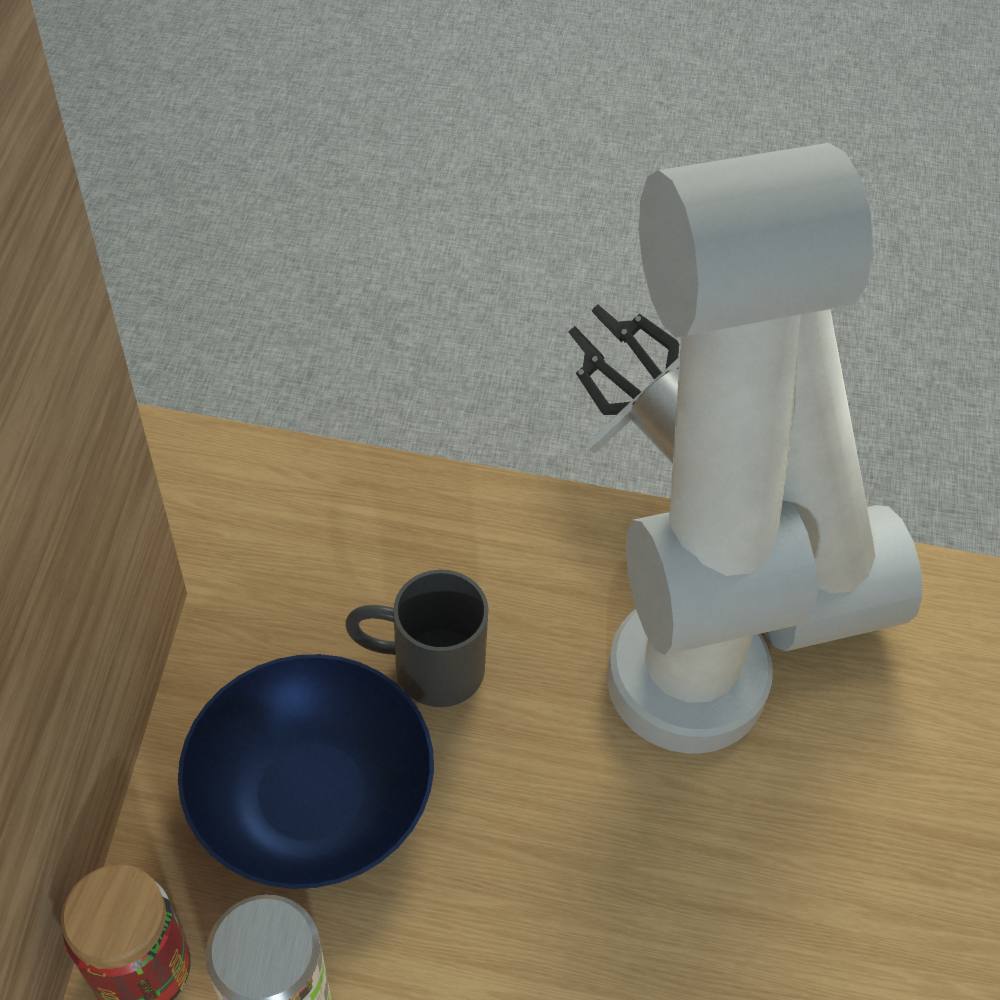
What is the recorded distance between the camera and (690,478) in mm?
871

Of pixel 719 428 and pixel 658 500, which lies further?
pixel 658 500

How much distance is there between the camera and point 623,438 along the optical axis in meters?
2.207

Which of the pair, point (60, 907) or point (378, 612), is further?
point (378, 612)

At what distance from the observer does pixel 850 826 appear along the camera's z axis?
40.02 inches

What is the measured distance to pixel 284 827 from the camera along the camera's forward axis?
39.21 inches

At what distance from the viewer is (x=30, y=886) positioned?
2.744 ft

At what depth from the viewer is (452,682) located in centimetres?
103.1

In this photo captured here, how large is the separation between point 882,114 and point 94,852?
2.210m

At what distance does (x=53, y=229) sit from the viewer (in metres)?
0.743

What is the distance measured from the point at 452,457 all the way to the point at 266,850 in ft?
4.050

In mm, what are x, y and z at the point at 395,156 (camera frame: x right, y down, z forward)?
(-187, -616, 2564)

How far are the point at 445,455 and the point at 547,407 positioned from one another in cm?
18.6

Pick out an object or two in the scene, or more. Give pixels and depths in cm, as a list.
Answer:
- mug [435, 623]: 108.5 cm

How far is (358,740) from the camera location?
3.393ft

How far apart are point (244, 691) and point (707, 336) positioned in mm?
436

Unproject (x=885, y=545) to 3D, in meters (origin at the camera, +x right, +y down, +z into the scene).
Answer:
(0.279, 0.033, 1.034)

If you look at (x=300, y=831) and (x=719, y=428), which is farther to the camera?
(x=300, y=831)
